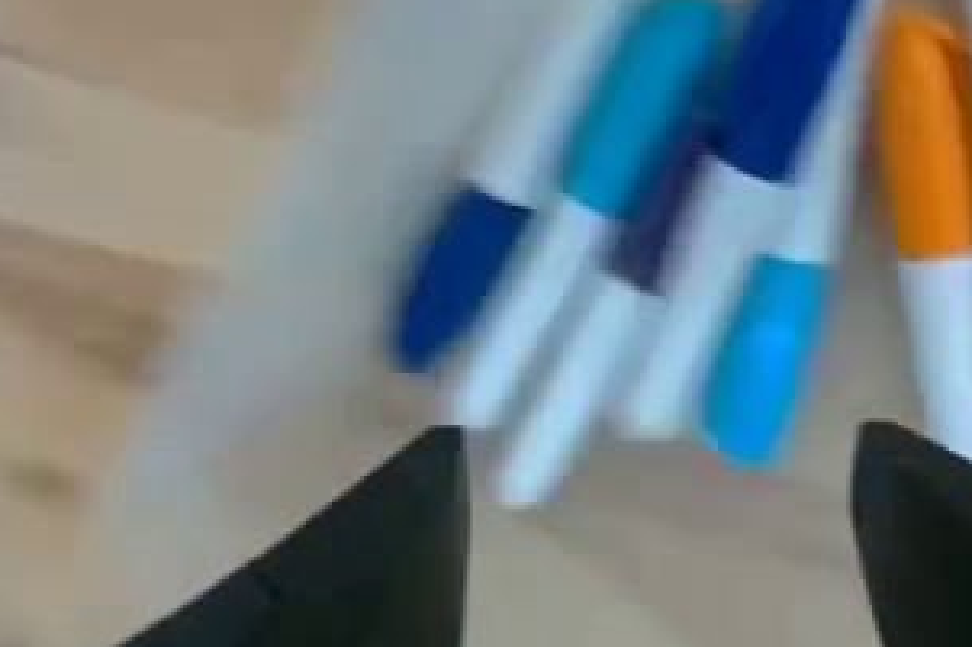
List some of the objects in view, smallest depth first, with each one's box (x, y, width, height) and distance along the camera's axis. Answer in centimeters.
white tube: [615, 158, 177, 283], 16.8 cm
white tube: [496, 274, 164, 235], 18.0 cm
purple capped marker: [496, 119, 215, 390], 18.0 cm
white tube: [447, 196, 165, 235], 18.1 cm

